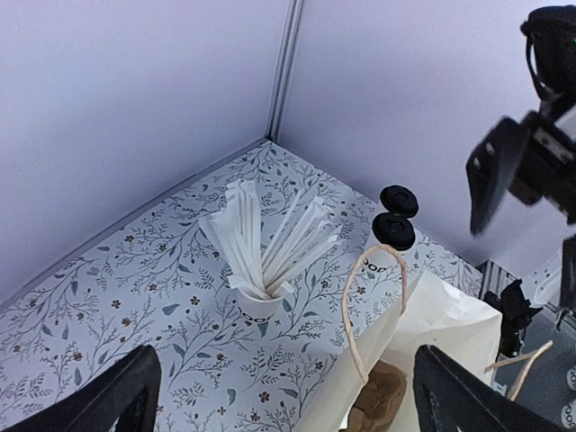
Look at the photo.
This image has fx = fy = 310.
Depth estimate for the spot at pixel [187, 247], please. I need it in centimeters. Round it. About 58cm.
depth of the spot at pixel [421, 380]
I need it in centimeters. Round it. About 9cm.
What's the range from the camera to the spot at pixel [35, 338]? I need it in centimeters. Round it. About 37cm.
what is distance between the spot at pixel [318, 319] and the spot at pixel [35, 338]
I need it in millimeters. About 507mm.
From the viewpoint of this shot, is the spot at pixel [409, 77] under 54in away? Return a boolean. True
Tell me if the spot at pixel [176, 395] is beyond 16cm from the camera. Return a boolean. True
